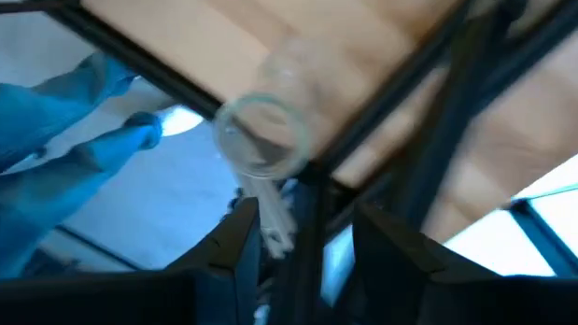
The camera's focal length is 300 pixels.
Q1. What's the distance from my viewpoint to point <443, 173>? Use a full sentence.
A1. The z-distance from the camera to point <443, 173> is 5.8 inches.

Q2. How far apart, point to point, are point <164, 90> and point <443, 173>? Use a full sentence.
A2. Measured in 3D, the distance from point <164, 90> to point <443, 173> is 9.9 inches.

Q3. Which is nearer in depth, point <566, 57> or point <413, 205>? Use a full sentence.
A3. Checking point <566, 57> against point <413, 205>, the one with less depth is point <413, 205>.

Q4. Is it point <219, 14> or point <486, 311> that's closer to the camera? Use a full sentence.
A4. From the camera's viewpoint, the closer of point <219, 14> and point <486, 311> is point <486, 311>.

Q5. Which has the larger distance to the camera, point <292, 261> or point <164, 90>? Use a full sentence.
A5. From the camera's viewpoint, the farther of point <292, 261> and point <164, 90> is point <164, 90>.

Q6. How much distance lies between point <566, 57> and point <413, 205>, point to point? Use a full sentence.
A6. Point <566, 57> and point <413, 205> are 7.9 inches apart.

